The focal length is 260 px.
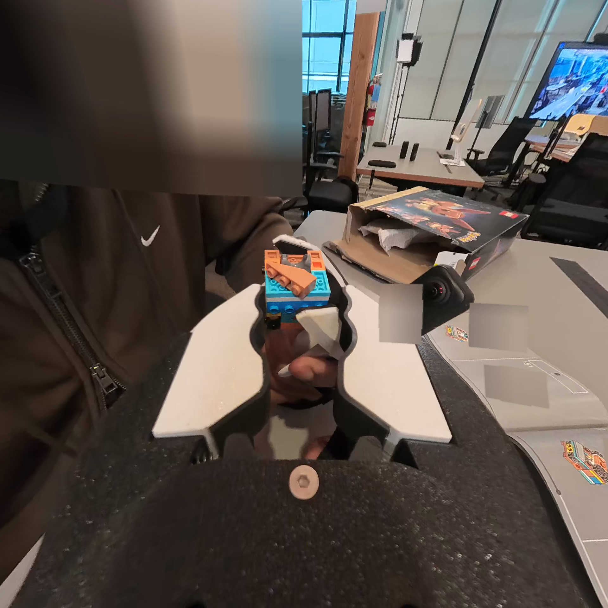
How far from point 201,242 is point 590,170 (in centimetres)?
229.4

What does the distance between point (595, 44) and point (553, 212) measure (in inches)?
178.39

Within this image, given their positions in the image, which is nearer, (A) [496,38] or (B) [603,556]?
(B) [603,556]

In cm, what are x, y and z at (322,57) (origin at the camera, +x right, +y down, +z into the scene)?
(35.5, -472.3, 489.3)

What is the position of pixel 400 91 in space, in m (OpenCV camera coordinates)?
(1.808, -3.973, 4.767)

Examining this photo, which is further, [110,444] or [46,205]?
[46,205]

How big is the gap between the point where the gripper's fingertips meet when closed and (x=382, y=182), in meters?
4.89

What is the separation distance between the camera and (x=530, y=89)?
4.97 meters

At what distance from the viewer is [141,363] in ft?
0.89

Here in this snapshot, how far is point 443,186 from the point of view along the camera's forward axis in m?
1.67

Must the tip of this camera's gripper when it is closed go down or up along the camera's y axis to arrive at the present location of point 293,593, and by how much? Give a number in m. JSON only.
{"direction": "down", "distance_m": 0.051}

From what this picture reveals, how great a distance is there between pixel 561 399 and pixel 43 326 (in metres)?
0.47

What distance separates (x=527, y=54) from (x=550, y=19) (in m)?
0.46

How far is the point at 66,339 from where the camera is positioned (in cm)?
20.9

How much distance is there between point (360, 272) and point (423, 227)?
13.7cm

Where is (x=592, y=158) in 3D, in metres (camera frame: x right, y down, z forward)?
(1.662, -0.840, 1.472)

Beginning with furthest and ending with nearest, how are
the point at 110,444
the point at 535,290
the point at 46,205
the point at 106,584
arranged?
the point at 535,290
the point at 46,205
the point at 110,444
the point at 106,584

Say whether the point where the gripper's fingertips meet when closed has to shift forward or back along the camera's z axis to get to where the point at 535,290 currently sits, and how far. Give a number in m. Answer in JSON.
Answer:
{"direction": "forward", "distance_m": 0.314}

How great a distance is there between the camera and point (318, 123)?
2.38m

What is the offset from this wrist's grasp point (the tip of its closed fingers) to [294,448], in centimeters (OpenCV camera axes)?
(-0.8, 14.3, 9.3)

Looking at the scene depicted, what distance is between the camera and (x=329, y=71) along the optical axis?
4.97m

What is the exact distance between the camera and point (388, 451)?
2.57 inches

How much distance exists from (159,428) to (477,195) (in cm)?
489.2

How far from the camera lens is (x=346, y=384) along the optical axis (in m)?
0.07

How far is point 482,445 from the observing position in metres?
0.06

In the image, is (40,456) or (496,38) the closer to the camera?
(40,456)

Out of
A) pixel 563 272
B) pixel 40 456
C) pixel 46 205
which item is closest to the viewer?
pixel 46 205
